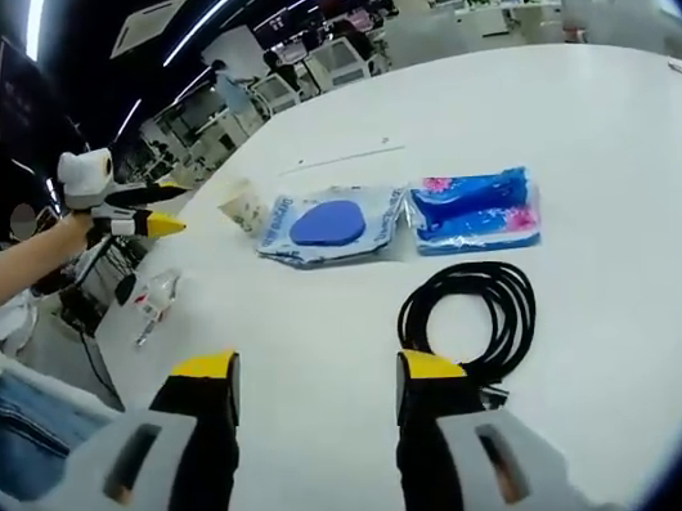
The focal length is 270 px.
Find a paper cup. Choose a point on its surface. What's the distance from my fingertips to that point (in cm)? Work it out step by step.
Where the fingertips would meet: at (334, 342), depth ≈ 12.8 cm
Paper cup: at (243, 207), depth ≈ 41.0 cm
Forward = object depth − fingertip depth = 41.0 − 12.8 = 28.2 cm
Right of the fingertips ≈ -11.7 cm
Down from the fingertips ≈ -9.3 cm
Straight-line distance = √(forward² + right² + down²) = √(28.2² + (-11.7)² + (-9.3)²) = 31.9 cm
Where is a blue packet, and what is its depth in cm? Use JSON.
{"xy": [378, 202], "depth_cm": 32.9}
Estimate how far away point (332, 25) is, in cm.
242.6
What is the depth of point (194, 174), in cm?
454.2
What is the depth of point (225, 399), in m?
0.07
